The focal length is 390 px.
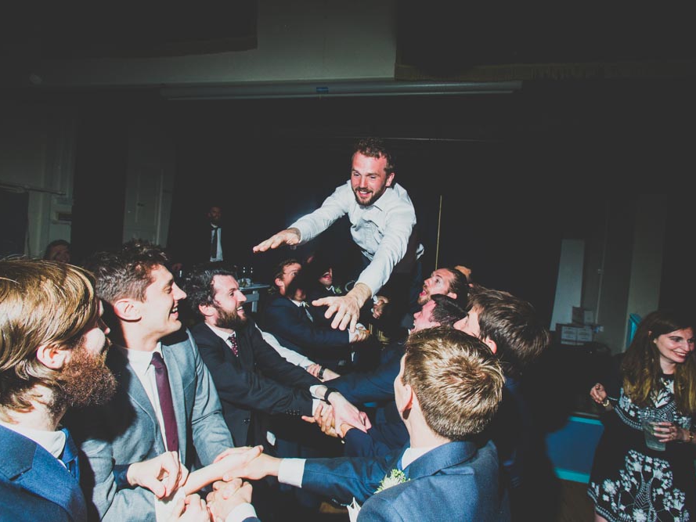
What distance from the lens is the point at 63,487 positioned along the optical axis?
104cm

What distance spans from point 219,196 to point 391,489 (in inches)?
265

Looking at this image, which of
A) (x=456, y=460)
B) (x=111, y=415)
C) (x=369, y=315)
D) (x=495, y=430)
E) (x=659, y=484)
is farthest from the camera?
(x=369, y=315)

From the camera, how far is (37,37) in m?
5.20

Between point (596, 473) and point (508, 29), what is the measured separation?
3.65 m

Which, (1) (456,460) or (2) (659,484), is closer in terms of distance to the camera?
(1) (456,460)

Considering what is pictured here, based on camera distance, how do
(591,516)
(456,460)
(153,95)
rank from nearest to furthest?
(456,460) → (591,516) → (153,95)

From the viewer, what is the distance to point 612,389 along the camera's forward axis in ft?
8.50

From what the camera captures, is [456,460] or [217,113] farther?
[217,113]

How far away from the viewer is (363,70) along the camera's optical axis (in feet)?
13.4

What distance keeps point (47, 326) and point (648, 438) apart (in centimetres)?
287

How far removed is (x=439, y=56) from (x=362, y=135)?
260cm

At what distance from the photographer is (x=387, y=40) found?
401 centimetres

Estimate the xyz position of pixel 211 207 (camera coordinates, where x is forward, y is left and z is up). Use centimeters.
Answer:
(711, 243, 97)

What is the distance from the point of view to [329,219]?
8.98 feet

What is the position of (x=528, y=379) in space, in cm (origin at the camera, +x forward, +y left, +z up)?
(345, -161, -106)

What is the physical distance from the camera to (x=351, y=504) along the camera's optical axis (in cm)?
155

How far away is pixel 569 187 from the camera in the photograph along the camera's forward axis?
18.5ft

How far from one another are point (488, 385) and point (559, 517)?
260 cm

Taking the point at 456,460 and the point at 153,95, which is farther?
the point at 153,95

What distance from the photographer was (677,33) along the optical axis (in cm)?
322

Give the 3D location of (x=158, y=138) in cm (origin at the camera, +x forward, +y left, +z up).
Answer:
(747, 353, 228)

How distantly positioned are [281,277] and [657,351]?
2994 millimetres
